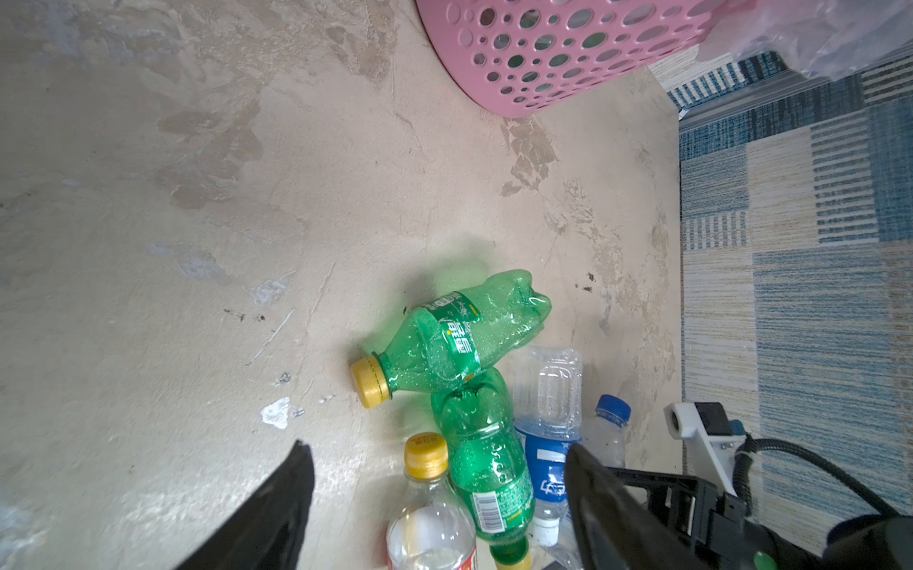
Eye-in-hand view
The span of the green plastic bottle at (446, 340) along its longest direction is 14.8 centimeters.
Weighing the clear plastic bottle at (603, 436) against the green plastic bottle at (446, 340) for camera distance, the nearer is the green plastic bottle.
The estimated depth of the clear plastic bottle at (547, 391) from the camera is 28.6 centimeters.
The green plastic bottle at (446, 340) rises 6.4 centimeters from the floor.
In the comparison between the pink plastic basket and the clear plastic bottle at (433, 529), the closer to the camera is the clear plastic bottle.
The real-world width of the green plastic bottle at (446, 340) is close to 5.6 centimeters.
